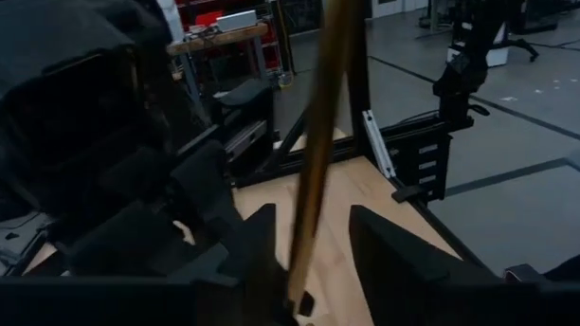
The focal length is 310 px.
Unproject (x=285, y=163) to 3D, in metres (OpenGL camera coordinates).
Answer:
(-0.010, -0.001, -0.718)

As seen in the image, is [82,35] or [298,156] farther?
[298,156]

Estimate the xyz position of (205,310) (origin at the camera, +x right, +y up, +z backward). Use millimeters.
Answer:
(-11, -19, -39)

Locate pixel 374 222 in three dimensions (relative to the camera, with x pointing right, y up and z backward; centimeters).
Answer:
(2.5, -1.7, -8.9)

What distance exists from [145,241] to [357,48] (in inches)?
23.28

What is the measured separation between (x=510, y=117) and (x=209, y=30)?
2.56 metres

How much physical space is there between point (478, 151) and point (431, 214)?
6.528 feet

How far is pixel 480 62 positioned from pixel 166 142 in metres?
0.75

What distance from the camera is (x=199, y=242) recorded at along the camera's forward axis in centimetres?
13.5

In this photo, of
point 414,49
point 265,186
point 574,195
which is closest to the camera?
point 265,186

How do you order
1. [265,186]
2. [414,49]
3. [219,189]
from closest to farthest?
[219,189] → [265,186] → [414,49]

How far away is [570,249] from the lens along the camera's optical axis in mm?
1348

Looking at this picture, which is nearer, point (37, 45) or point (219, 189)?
point (37, 45)

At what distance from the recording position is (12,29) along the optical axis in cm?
9.4

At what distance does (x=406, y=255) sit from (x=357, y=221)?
0.03 m

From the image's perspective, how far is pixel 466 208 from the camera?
1685mm

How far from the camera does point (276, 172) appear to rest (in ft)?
2.31

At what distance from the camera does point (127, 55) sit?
10.7 centimetres

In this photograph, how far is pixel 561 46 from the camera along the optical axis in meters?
3.86

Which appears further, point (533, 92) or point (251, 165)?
point (533, 92)

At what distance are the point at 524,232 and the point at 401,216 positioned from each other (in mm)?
1365

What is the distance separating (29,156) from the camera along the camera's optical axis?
3.95 inches

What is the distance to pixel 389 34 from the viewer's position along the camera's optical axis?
18.278 ft
